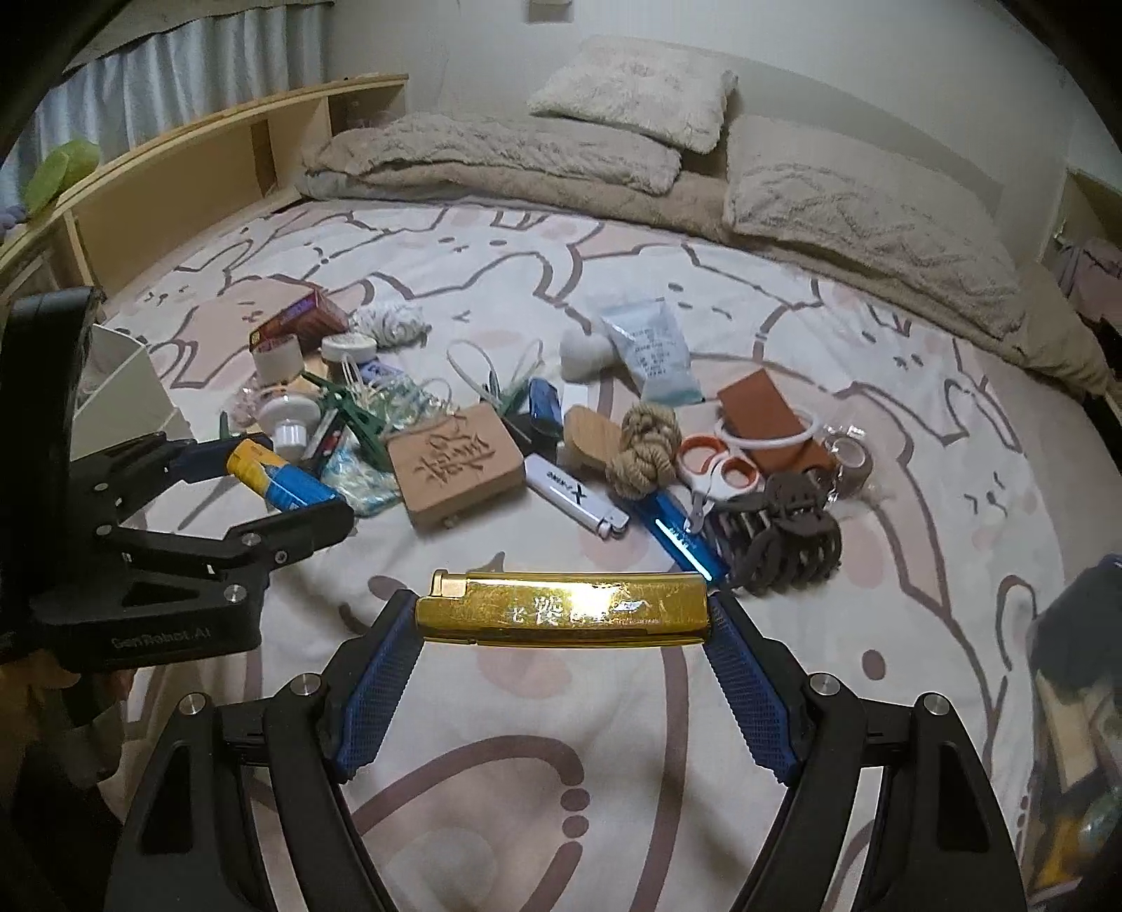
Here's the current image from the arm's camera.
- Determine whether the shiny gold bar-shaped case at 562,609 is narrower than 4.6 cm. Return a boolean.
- True
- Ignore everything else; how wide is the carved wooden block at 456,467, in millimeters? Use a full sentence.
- The span of the carved wooden block at 456,467 from edge to edge is 74 mm.
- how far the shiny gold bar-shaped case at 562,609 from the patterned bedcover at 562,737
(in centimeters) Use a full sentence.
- The shiny gold bar-shaped case at 562,609 and the patterned bedcover at 562,737 are 10.9 cm apart.
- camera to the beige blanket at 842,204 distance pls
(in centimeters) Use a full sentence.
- The distance from the camera to the beige blanket at 842,204 is 50.8 cm.
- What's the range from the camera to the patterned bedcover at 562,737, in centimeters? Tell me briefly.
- The depth of the patterned bedcover at 562,737 is 17.6 cm.
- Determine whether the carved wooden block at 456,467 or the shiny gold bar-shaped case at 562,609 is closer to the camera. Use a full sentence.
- The nearer to the camera, of the carved wooden block at 456,467 and the shiny gold bar-shaped case at 562,609, is the shiny gold bar-shaped case.
